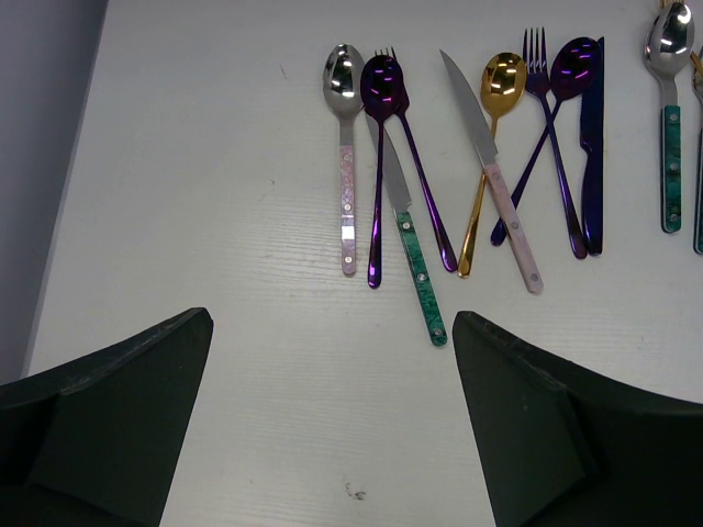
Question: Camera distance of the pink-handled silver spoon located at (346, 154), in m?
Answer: 0.382 m

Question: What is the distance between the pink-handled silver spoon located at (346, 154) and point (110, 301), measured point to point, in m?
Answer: 0.243 m

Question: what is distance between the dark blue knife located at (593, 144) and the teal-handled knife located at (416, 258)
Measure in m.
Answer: 0.188 m

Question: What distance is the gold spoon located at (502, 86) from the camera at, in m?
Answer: 0.371 m

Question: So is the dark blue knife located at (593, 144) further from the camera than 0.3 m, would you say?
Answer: Yes

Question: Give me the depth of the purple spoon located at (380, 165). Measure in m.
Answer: 0.380 m

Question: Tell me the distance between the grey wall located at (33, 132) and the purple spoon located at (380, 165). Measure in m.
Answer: 0.331 m

